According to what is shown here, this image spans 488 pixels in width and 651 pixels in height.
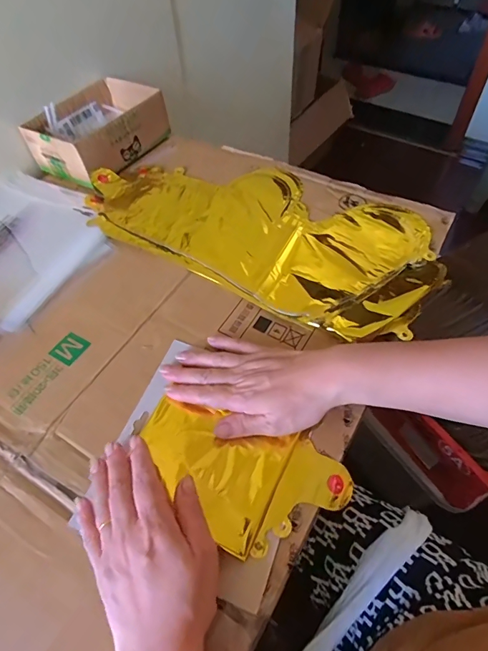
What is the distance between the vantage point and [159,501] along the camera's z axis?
0.977 ft

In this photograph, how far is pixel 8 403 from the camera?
1.321ft

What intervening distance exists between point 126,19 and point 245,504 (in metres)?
0.886

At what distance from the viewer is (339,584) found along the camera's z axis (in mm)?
503

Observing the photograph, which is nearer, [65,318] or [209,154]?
[65,318]

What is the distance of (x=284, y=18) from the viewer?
1.130 meters

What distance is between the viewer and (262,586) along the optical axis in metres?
0.307

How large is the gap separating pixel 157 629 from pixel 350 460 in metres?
0.938

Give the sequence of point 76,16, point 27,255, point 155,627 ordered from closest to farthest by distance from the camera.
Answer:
point 155,627, point 27,255, point 76,16

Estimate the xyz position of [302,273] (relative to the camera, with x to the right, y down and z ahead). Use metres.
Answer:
(0.069, -0.061, 0.481)

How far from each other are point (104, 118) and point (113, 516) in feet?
2.117

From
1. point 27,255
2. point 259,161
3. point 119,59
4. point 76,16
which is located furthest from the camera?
point 119,59

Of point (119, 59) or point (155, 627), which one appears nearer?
point (155, 627)

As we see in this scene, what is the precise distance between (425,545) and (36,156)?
76.4 cm

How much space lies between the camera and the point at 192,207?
567 millimetres

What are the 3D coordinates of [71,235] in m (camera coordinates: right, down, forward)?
(-0.230, -0.121, 0.544)

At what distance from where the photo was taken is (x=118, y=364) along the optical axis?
42.0 centimetres

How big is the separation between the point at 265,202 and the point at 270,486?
1.226 feet

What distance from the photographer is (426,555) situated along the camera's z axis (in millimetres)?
481

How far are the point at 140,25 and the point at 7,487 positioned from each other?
847 mm

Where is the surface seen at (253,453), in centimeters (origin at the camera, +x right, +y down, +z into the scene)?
(0.9, 11.3, 36.0)

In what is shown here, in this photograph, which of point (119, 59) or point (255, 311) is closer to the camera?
point (255, 311)

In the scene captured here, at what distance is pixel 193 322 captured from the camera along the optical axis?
454 mm
